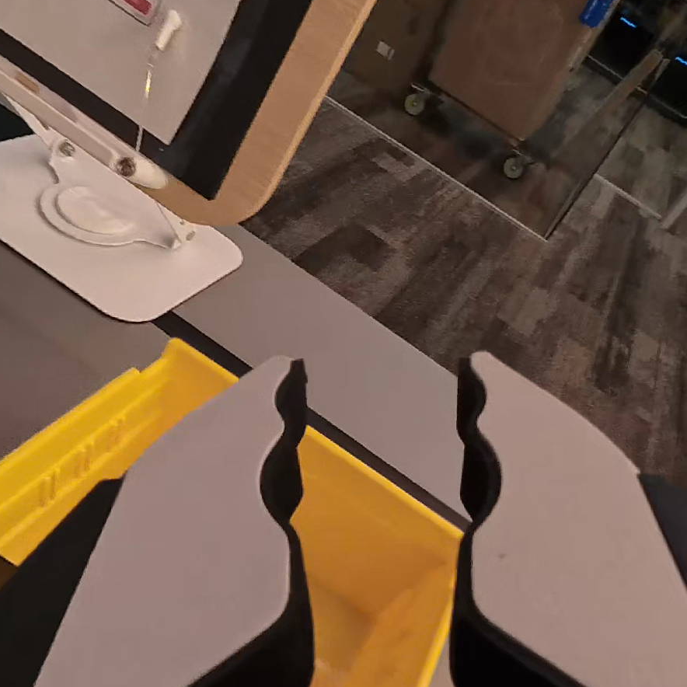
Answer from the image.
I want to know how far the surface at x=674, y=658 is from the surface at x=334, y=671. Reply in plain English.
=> The actual distance between the surface at x=674, y=658 and the surface at x=334, y=671 is close to 0.35 m.
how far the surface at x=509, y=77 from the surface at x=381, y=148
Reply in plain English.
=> The surface at x=509, y=77 and the surface at x=381, y=148 are 0.67 m apart.
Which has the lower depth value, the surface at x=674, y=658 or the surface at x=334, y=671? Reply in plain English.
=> Measured from the camera, the closer of the surface at x=674, y=658 and the surface at x=334, y=671 is the surface at x=674, y=658.
